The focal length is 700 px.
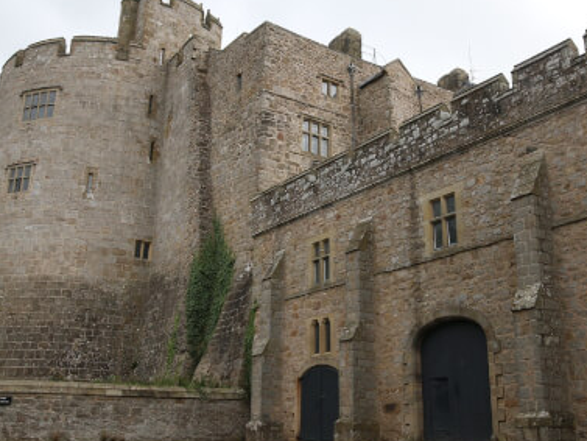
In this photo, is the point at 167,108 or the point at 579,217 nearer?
the point at 579,217

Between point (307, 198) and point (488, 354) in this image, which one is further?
point (307, 198)

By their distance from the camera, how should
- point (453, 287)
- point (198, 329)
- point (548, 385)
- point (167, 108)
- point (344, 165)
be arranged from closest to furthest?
point (548, 385), point (453, 287), point (344, 165), point (198, 329), point (167, 108)

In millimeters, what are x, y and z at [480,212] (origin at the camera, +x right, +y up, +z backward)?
(4314, 184, -16015)

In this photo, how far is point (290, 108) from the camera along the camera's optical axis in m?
26.9

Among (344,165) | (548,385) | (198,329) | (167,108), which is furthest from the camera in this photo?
(167,108)

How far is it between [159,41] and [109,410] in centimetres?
2006

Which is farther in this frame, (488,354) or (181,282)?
(181,282)

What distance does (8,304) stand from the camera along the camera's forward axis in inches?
1163

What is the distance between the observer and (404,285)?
1776 centimetres

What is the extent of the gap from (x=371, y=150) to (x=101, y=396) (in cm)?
1028

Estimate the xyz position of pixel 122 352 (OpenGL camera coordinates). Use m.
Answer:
(-7.22, -5.56, -30.01)

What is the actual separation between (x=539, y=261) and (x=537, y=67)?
4.43 metres

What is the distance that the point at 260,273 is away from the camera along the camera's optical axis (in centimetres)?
2375

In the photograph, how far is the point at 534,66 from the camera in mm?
15333

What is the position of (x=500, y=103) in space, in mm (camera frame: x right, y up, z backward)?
(4816, 2716, -15996)

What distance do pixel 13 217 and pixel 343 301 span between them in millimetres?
17552

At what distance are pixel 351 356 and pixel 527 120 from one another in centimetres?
728

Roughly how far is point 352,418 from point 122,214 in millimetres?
17232

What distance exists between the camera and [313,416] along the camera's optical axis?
2001 centimetres

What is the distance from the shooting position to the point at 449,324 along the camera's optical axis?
1667cm

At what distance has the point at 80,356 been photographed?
2904 cm

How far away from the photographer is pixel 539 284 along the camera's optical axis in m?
13.8
